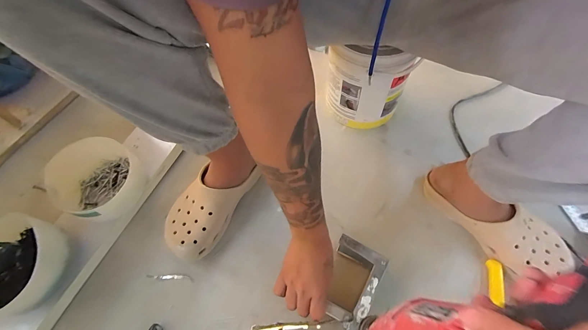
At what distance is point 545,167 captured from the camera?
11.97 inches

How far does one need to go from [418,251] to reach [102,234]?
1.899ft

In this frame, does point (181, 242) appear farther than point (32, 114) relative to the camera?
No

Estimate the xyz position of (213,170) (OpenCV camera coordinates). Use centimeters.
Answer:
(-15.2, 1.1, 53.7)

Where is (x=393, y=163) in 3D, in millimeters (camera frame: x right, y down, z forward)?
(212, -4, 610)

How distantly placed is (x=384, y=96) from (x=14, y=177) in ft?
2.904

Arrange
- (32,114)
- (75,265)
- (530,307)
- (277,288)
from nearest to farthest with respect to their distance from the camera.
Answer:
(530,307)
(277,288)
(75,265)
(32,114)

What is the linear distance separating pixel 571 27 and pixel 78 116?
0.979 metres

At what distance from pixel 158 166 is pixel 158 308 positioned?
10.72 inches

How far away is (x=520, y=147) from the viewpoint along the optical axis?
34.7 centimetres

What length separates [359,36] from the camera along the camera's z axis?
0.372 m

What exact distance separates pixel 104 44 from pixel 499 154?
17.94 inches

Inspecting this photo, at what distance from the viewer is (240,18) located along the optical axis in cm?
20.0

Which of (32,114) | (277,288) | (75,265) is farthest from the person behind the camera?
(32,114)

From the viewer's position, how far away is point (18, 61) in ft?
2.540

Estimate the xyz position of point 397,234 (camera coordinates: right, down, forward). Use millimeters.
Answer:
(189, 128, 520)

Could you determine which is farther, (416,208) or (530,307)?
(416,208)

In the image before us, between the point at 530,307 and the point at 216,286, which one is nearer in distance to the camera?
the point at 530,307

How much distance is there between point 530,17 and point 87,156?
2.298 feet

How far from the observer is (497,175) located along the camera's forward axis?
1.203 feet

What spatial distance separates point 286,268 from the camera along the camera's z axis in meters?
0.441

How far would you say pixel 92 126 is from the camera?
2.690ft

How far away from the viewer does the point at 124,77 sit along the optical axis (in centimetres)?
25.5
